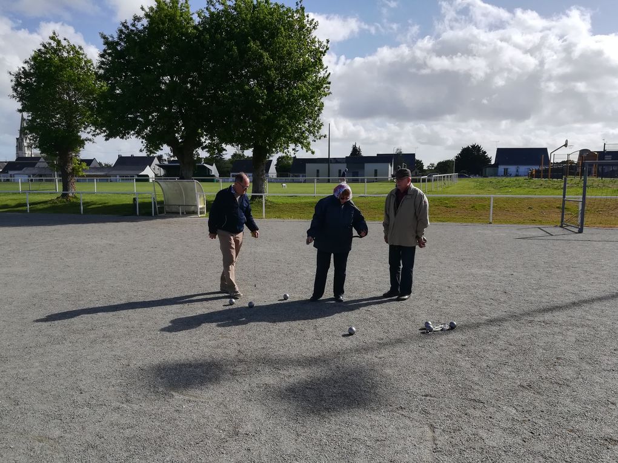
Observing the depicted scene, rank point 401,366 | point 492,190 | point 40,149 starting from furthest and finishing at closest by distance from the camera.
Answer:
point 492,190, point 40,149, point 401,366

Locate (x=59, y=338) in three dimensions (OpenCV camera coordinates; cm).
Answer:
(-280, 120, 507)

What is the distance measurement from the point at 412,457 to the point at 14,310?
221 inches

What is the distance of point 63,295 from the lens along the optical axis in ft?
22.5

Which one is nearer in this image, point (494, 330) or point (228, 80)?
point (494, 330)

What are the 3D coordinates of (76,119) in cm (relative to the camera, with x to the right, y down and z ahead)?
(-1285, -620, 2498)

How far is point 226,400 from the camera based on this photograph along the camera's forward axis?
12.1 ft

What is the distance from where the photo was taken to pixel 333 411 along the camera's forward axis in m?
3.52

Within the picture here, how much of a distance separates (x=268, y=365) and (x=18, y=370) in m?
2.33

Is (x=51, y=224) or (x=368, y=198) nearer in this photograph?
(x=51, y=224)

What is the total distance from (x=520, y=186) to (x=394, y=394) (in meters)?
35.0

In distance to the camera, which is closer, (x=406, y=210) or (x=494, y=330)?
(x=494, y=330)

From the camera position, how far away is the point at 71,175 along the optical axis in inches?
1031

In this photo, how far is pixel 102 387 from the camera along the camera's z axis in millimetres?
3889

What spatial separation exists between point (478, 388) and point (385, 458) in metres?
1.36

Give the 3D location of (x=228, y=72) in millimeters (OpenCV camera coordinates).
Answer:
(-3771, -7485, 21219)

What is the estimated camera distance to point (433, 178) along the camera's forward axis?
1405 inches

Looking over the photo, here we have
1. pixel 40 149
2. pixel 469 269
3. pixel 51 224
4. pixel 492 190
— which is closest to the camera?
pixel 469 269

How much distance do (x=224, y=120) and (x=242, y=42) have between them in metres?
3.69

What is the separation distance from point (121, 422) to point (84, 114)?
2553 centimetres

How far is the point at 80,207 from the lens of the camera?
21.0m

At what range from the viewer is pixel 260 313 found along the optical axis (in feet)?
19.8

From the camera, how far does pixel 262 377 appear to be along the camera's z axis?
4078mm
